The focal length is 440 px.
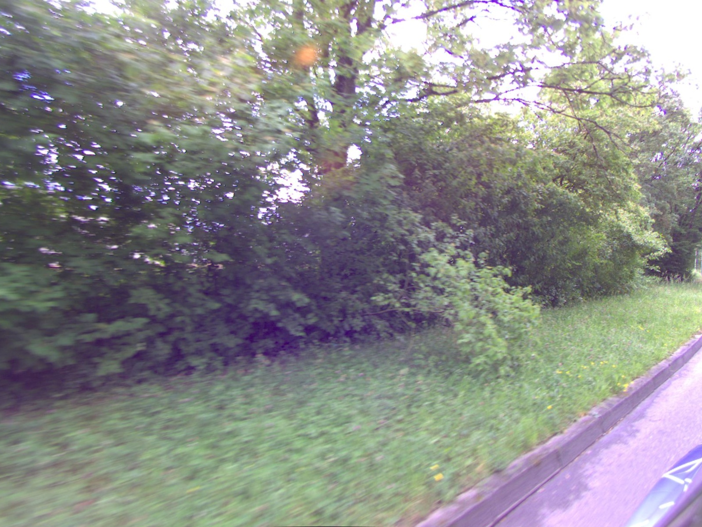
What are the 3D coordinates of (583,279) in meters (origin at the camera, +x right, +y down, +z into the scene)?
(6.69, 0.44, 12.97)

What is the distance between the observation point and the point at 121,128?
3745mm

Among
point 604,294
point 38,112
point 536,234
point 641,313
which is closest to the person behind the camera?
point 38,112

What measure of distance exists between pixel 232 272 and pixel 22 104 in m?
2.59

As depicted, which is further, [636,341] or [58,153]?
[636,341]

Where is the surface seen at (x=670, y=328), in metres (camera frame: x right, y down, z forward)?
(5.53, 1.09, 7.89)

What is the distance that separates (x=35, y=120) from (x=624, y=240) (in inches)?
639

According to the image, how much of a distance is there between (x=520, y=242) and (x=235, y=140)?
776 centimetres

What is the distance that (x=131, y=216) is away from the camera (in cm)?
469

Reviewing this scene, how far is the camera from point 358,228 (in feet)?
27.0

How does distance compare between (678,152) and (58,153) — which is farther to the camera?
(678,152)

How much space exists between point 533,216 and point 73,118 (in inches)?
331

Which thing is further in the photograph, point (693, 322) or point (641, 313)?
point (641, 313)

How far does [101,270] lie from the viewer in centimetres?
396

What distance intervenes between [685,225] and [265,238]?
29703 mm

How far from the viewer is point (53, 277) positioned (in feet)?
11.7

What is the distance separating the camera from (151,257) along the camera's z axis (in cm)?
434

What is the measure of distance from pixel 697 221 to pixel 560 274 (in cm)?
2181

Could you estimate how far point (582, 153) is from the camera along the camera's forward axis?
12.1 metres

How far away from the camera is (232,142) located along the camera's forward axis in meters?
3.57

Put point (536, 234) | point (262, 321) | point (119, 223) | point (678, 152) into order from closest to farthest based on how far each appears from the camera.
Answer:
point (119, 223), point (262, 321), point (536, 234), point (678, 152)

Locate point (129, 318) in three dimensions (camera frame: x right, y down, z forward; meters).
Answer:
(-2.09, 0.50, 4.01)

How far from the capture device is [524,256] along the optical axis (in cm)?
1043
